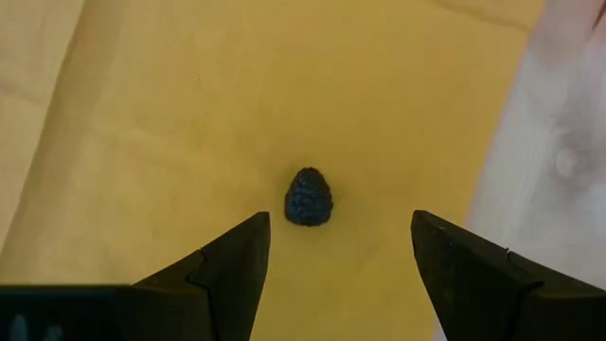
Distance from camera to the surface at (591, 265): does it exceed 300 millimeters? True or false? False
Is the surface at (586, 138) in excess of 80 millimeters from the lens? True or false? True
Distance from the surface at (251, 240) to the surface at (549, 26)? Roughly 175 millimeters
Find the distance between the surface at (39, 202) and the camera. Roughly 160 millimeters
